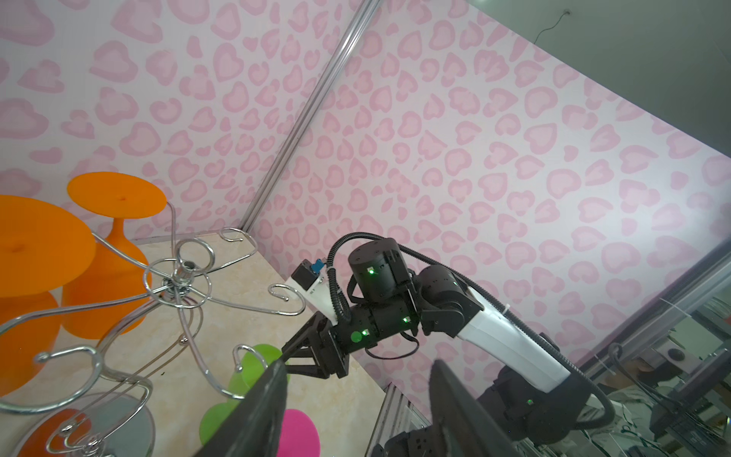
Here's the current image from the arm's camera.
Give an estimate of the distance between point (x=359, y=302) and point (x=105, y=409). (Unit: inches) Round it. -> 15 inches.
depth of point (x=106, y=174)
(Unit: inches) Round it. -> 11 inches.
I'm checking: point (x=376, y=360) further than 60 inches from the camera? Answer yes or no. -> No.
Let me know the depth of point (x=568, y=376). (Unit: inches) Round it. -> 14 inches.
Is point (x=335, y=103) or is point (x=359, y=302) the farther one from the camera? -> Point (x=335, y=103).
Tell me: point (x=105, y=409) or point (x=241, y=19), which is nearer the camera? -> Point (x=105, y=409).
